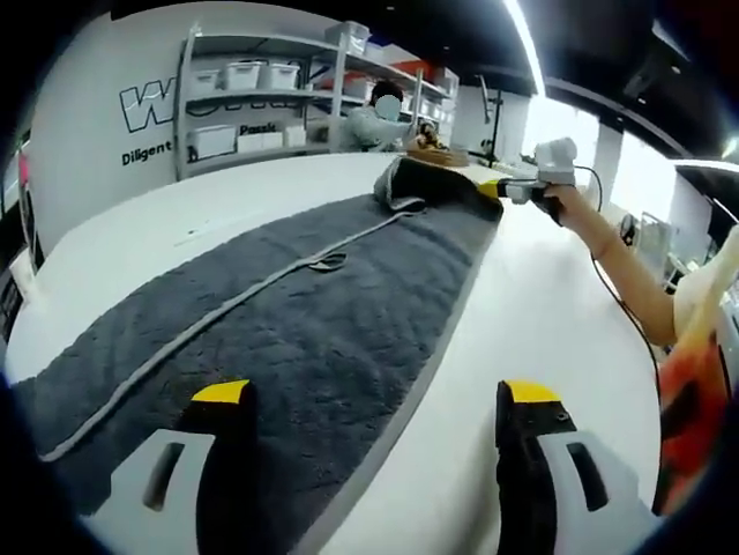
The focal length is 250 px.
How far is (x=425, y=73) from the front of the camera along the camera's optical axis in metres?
3.377

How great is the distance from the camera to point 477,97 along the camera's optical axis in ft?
13.281

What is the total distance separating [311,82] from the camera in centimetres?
218.5

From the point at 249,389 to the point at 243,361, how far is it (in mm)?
34

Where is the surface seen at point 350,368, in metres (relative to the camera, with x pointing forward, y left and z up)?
(0.136, 0.014, -0.053)

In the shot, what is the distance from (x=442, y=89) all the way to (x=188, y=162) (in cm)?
438.7

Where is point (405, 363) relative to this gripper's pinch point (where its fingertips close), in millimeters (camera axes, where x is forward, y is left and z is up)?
(19, -22, -3)

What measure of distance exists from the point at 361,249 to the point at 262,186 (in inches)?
14.21

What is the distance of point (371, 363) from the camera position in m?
0.140

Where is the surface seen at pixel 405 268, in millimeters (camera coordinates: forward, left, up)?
(232, -30, 8)

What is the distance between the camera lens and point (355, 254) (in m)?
0.245

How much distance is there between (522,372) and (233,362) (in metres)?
0.192

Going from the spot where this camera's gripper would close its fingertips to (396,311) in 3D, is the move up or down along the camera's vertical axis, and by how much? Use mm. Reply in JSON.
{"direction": "up", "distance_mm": 25}

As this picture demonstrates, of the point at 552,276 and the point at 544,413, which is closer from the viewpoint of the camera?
the point at 544,413

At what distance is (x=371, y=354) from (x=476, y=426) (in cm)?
7.8

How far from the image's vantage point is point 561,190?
0.279 m

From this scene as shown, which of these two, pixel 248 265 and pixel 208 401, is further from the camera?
pixel 248 265

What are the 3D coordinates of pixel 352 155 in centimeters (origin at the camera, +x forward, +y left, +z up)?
(103.9, 10.0, 56.2)

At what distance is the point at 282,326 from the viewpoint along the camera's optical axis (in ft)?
0.512

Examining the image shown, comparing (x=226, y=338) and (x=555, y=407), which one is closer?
(x=555, y=407)

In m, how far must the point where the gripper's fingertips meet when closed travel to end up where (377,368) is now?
0.015

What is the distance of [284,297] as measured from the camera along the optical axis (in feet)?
0.593

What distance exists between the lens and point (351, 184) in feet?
1.715

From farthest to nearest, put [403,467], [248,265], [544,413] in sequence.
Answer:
[248,265]
[403,467]
[544,413]

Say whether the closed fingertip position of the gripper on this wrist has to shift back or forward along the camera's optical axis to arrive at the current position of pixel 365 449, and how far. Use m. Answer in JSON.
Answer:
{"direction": "back", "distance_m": 0.029}

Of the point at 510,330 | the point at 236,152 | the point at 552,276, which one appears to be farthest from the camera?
the point at 236,152

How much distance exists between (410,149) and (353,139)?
0.417 m
